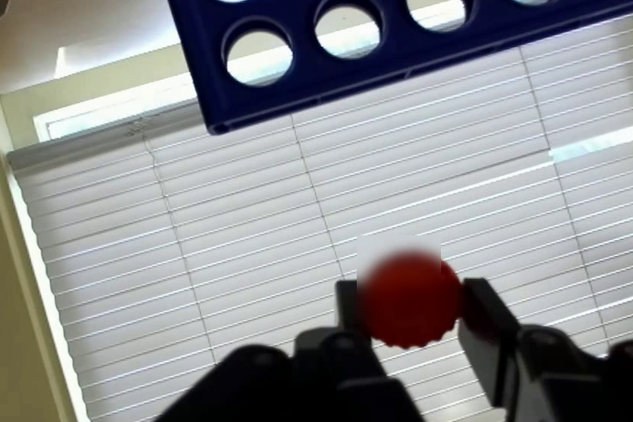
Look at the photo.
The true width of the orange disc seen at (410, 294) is 3 cm.
